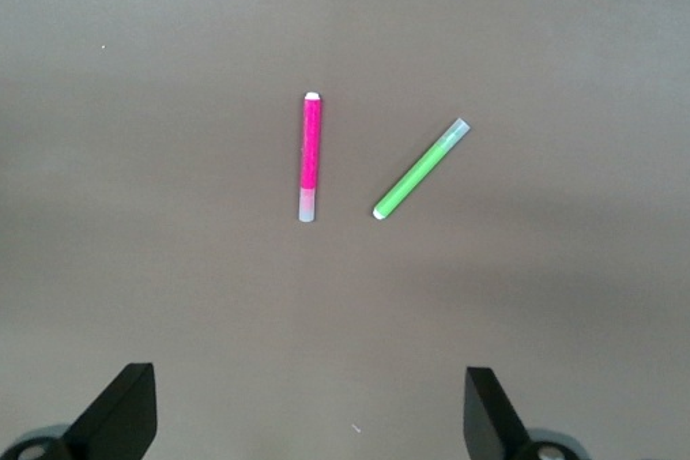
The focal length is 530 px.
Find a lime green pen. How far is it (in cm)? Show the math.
Location: (426, 162)
Endpoints: (375, 217), (464, 122)
Span in pixels = sqrt((464 - 375)^2 + (217 - 122)^2) = 130 px
True span ≈ 13.3 cm
Depth = focal length * true span / span in pixels = 530 * 13.3 / 130 = 54.2 cm
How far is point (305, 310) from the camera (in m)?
0.588
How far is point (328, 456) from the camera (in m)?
0.634
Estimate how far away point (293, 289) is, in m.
0.582
